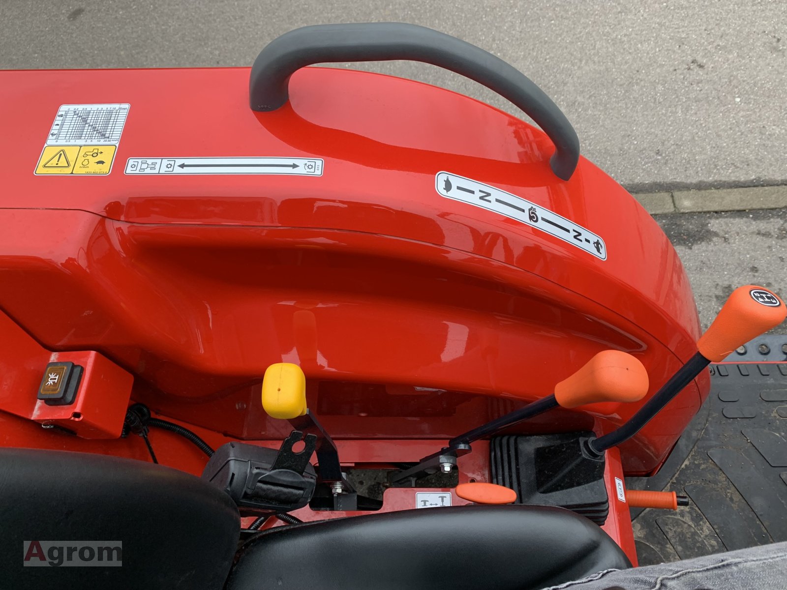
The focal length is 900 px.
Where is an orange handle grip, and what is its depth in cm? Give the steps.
Position in the image: (604, 381)
Opposite edges: (555, 393), (647, 371)
Apparent size = √((647 - 555)² + (393 - 371)²) = 95 px
Real size ≈ 8.7 cm
Distance = focal length × real size / apparent size = 900 × 8.7 / 95 = 82.4 cm
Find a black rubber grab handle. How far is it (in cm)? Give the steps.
Position in the image: (414, 51)
Opposite edges: (267, 44), (572, 127)
Apparent size = √((572 - 267)² + (127 - 44)²) = 316 px
Real size ≈ 30.0 cm
Distance = focal length × real size / apparent size = 900 × 30.0 / 316 = 85.4 cm
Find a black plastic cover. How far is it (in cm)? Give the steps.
Position in the image: (553, 473)
Opposite edges: (490, 448), (608, 496)
Apparent size = √((608 - 490)² + (496 - 448)²) = 127 px
Real size ≈ 14.9 cm
Distance = focal length × real size / apparent size = 900 × 14.9 / 127 = 105.6 cm
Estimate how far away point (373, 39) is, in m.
0.838
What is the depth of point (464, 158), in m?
0.934
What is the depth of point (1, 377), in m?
0.879
